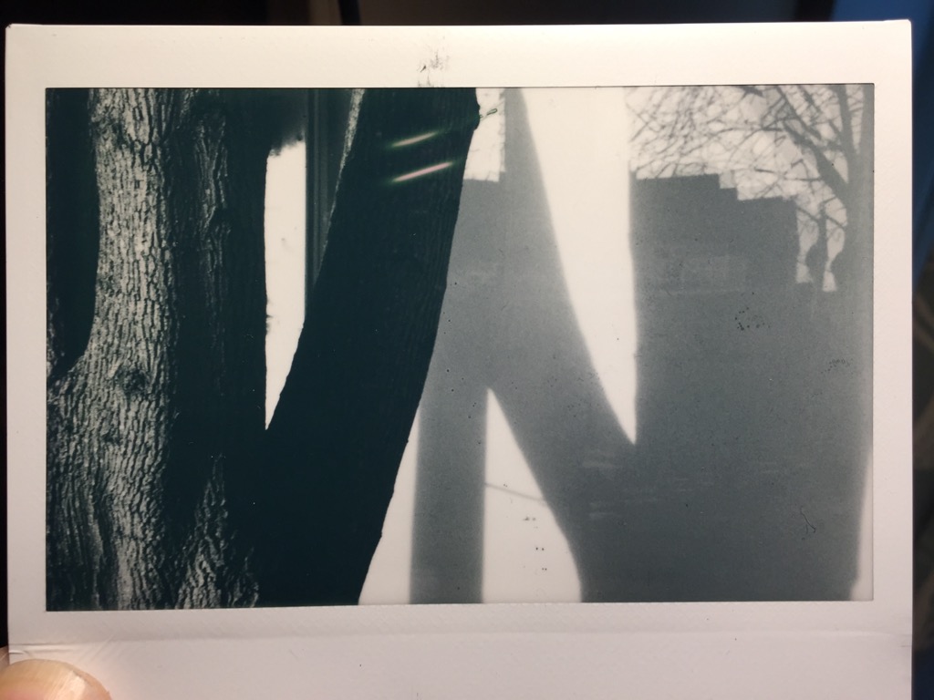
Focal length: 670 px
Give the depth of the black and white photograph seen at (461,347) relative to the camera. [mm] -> 81
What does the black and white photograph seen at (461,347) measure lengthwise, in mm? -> 98
